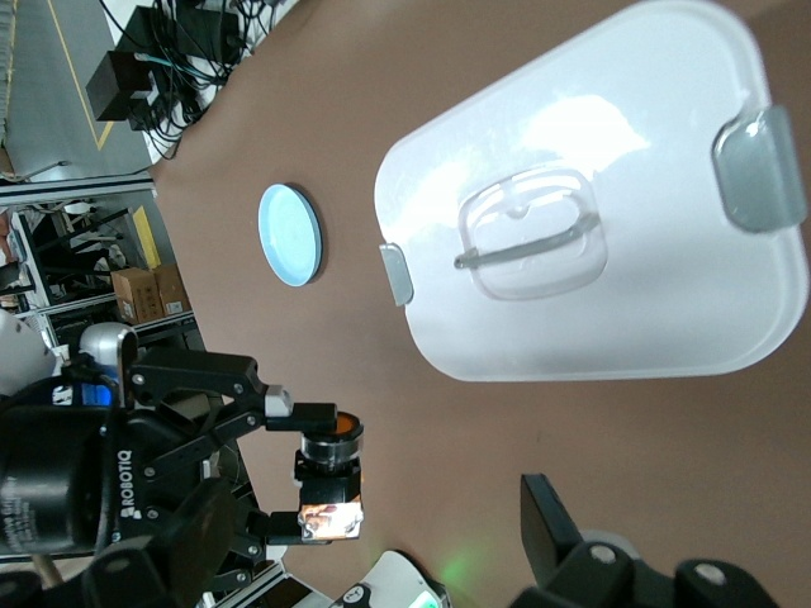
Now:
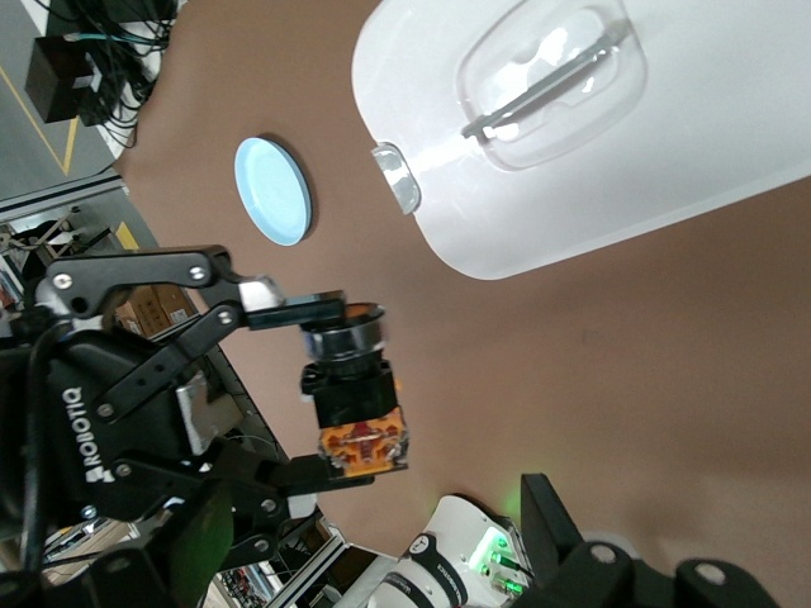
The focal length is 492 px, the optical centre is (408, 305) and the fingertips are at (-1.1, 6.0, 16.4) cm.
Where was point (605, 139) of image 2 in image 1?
[568, 298]
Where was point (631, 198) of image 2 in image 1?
[585, 350]
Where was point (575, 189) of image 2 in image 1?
[541, 329]
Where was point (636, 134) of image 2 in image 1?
[593, 302]
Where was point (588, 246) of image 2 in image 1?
[549, 377]
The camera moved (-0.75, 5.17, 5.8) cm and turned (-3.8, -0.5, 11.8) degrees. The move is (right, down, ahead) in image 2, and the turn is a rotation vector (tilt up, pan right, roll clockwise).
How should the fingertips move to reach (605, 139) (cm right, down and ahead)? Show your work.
Match in image 1: (568, 298)
Lens distortion: small
Without the rotation = (568, 298) rotated by (3.8, 0.5, -11.8) degrees = (565, 232)
Shift in y = 232 - 139 = 93 px
Pixels from centre = 232 - 305 = -73 px
Depth = (focal length · move down - pixels from centre · move ahead) / shift = (492 · 5.17 - (-73) · 5.8) / 93 = (2543.64 - (-423.4)) / 93 = 2967.04 / 93 = 31.9 cm
Right of the camera = (x - centre x) · depth / focal length = (605 - 408) · 31.9 / 492 = 12.8 cm
Down from the camera = (y - centre y) · depth / focal length = (139 - 305) · 31.9 / 492 = -10.8 cm
From the fingertips = (right, down, depth) - fingertips = (12.8, -10.8, 31.9) - (-1.1, 6.0, 16.4) = (13.9, -16.8, 15.5) cm
Between the fingers? no
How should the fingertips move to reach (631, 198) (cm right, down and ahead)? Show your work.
Match in image 1: (585, 350)
Lens distortion: small
Without the rotation = (585, 350) rotated by (3.8, 0.5, -11.8) degrees = (592, 280)
Shift in y = 280 - 198 = 82 px
Pixels from centre = 280 - 305 = -25 px
Depth = (focal length · move down - pixels from centre · move ahead) / shift = (492 · 5.17 - (-25) · 5.8) / 82 = (2543.64 - (-145)) / 82 = 2688.64 / 82 = 32.8 cm
Right of the camera ≈ 15.0 cm
Down from the camera ≈ -7.2 cm
From the fingertips = (right, down, depth) - fingertips = (15.0, -7.2, 32.8) - (-1.1, 6.0, 16.4) = (16.1, -13.2, 16.4) cm
Between the fingers? no
